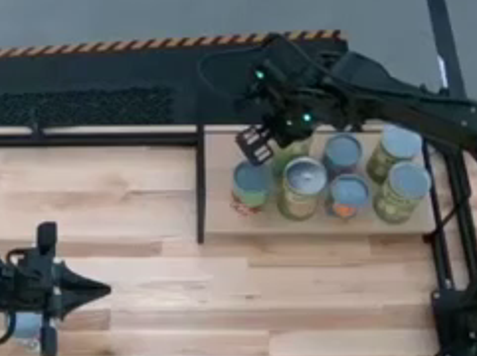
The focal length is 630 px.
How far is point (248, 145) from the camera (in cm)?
91.9
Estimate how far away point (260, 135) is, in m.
0.923
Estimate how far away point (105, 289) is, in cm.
88.3
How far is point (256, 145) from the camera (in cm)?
92.1
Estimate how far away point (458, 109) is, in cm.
71.1
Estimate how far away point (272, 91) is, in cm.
90.3
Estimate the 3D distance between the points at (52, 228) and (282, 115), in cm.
36.6
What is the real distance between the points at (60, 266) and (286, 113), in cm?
38.4
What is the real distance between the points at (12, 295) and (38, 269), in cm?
6.2
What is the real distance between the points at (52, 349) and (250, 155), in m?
0.391
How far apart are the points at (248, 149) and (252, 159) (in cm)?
1.6
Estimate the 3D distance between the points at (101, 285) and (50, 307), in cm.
8.1
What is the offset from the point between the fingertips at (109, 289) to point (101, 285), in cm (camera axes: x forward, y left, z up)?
-0.8, 1.0, 0.6
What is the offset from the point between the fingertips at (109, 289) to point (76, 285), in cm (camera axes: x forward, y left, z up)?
-1.1, 4.6, 0.7
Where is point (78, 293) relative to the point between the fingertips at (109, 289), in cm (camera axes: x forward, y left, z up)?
-2.7, 4.0, -0.3
